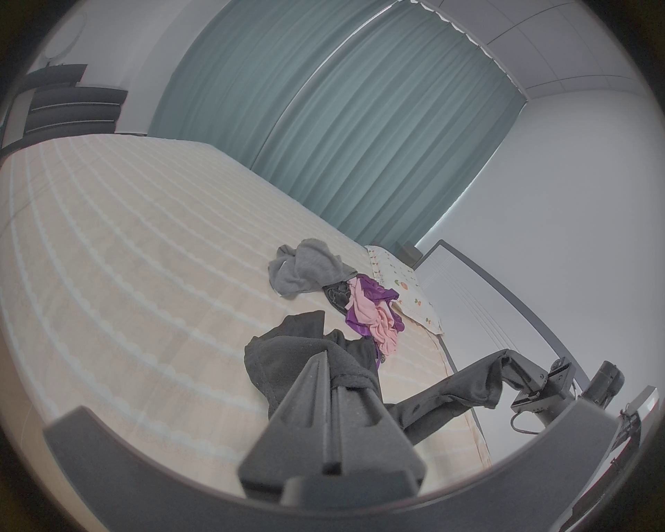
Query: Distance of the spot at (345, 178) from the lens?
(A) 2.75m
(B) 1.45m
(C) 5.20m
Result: (B) 1.45m
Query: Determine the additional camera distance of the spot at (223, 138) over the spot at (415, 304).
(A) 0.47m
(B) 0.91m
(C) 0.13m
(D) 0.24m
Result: (A) 0.47m
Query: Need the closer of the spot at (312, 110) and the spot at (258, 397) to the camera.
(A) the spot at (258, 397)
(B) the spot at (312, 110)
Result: (A) the spot at (258, 397)
